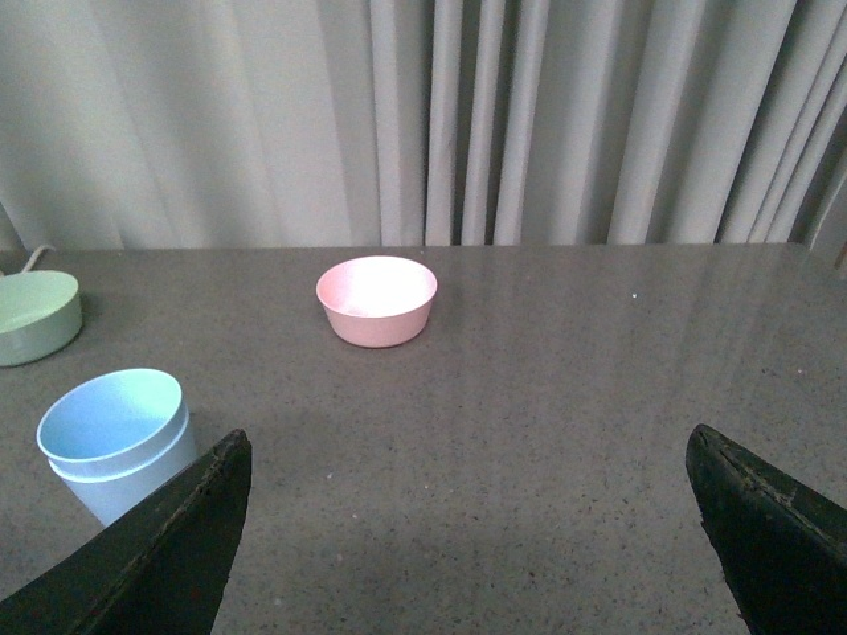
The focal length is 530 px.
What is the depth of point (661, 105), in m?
0.601
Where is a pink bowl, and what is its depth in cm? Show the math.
Pixel: (377, 299)
Edge pixels: (320, 302), (432, 302)
Apparent span = 432 - 320 = 112 px
True span ≈ 11.3 cm
Depth = focal length × true span / apparent span = 530 × 11.3 / 112 = 53.5 cm
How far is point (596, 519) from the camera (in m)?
0.350
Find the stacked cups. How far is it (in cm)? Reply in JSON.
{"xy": [113, 438], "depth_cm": 34.3}
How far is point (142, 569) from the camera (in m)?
0.066
